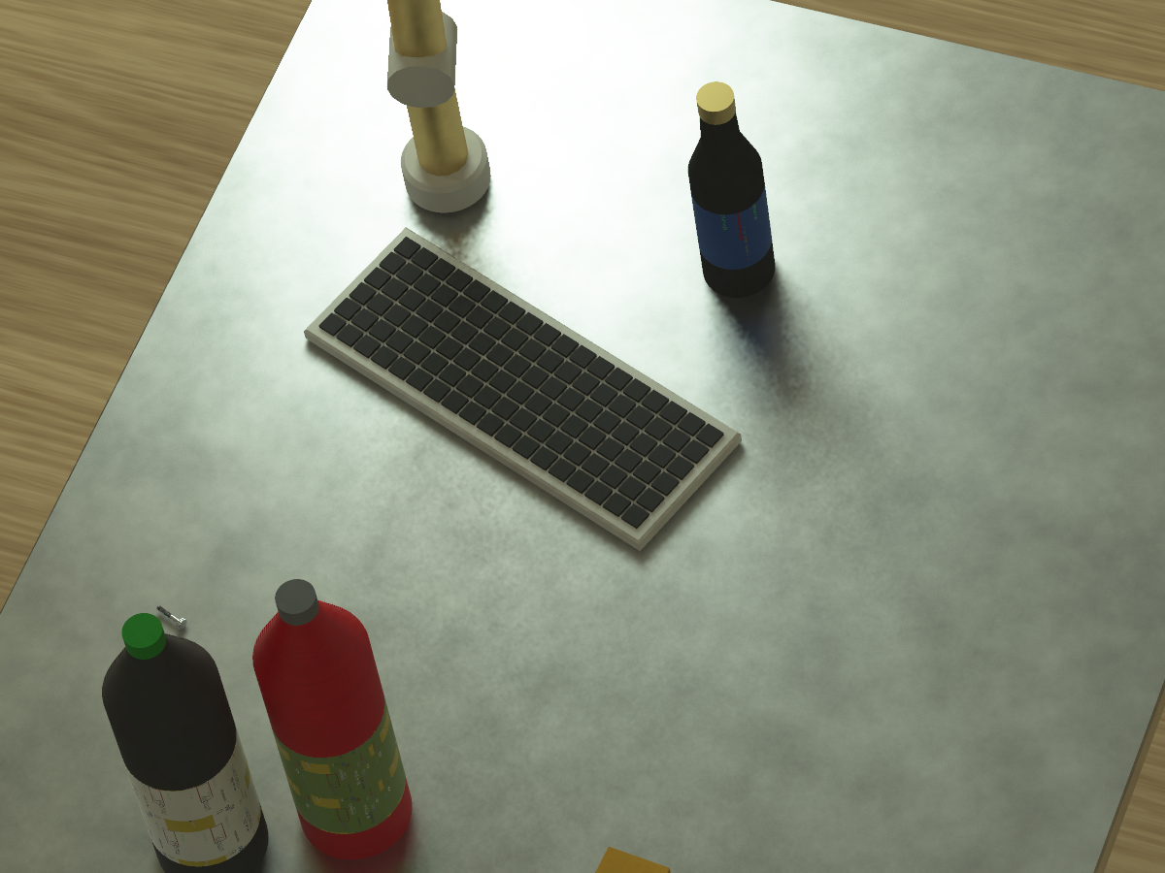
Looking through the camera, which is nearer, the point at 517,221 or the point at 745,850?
the point at 745,850

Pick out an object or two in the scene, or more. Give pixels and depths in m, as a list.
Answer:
- keyboard (523, 388): 4.223 m

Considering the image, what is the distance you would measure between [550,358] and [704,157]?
8.70 inches

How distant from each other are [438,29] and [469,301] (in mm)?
236

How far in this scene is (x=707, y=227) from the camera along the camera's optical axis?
420.2 cm

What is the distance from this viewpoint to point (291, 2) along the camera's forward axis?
5.540m

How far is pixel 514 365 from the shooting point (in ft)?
13.901

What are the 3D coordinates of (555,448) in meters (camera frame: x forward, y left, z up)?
(4.187, 0.021, -0.010)

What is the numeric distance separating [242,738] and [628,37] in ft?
2.437

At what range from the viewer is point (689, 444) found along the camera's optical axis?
4175 millimetres

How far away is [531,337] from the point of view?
425.5cm

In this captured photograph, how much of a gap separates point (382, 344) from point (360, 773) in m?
0.481

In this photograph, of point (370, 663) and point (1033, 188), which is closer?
point (370, 663)

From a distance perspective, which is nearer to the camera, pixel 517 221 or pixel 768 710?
pixel 768 710

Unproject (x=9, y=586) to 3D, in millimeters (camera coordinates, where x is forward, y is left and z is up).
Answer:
(5159, 568, -149)

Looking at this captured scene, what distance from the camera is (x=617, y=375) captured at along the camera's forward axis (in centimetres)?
422.0

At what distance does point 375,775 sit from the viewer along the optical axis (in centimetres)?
393.0

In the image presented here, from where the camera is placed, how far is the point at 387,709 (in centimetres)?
392.5
